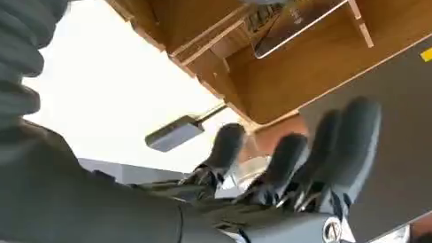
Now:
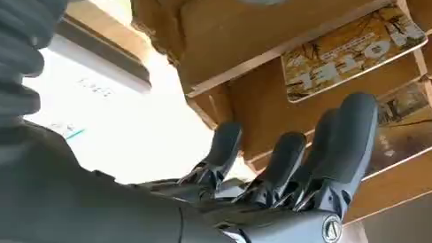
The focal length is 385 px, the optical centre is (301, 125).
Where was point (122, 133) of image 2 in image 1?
[54, 67]
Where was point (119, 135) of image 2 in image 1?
[52, 70]
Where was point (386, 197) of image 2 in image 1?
[315, 87]
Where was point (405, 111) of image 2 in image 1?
out of view
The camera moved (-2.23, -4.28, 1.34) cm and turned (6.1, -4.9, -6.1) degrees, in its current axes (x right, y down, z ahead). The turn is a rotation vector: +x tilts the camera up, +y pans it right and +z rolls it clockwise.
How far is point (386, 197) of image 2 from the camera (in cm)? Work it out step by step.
In image 1: (315, 87)
Lens distortion: small
With the camera's turn undone = (315, 87) rotated by (-6.1, 4.9, 6.1) degrees = (350, 131)
Parallax in y = 131 - 197 = -66 px
Pixels from centre = 131 - 125 = 6 px
Depth = (focal length * move down - pixels from centre * move ahead) / parallax = (385 * (-4.28) - 6 * 1.34) / (-66) = (-1647.8 - 8.04) / (-66) = -1655.84 / (-66) = 25.1 cm
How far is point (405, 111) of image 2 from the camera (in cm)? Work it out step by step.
In image 1: out of view, so can't triangulate
Depth by eye ≈ 19.1 cm
